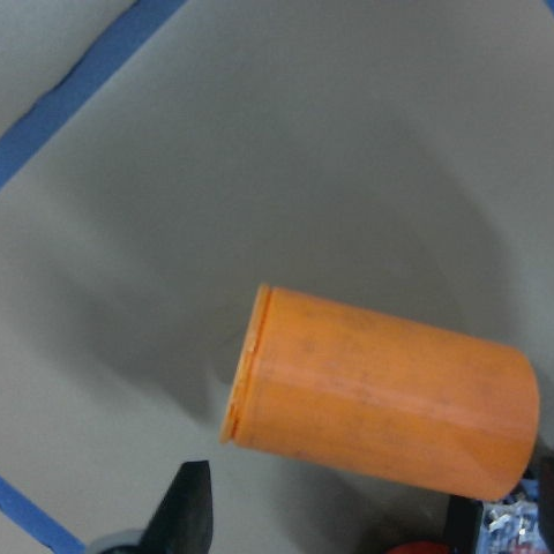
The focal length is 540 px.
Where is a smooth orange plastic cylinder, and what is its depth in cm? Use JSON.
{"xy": [384, 392], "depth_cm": 13.7}
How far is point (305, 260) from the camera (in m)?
0.172
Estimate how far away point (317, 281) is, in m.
0.174
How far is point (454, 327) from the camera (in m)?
0.181
